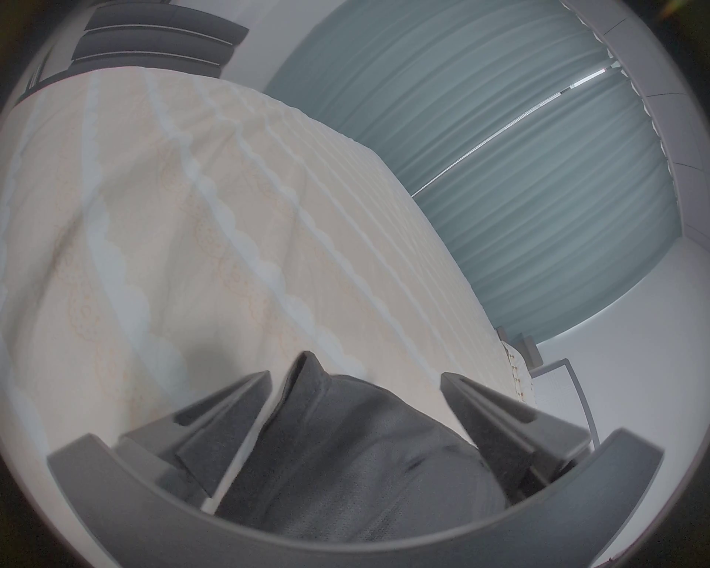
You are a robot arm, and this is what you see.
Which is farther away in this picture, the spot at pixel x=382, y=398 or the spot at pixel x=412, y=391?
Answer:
the spot at pixel x=412, y=391
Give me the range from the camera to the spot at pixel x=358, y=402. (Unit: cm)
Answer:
10.5cm
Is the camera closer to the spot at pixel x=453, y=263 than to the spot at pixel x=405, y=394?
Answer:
no
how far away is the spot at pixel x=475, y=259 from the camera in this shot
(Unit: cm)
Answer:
122.8cm
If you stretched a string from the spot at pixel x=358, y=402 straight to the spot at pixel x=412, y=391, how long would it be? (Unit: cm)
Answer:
8.0cm
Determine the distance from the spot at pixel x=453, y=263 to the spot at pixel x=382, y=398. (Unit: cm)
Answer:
90.0cm
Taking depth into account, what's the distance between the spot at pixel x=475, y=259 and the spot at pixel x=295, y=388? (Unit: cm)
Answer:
147.4cm
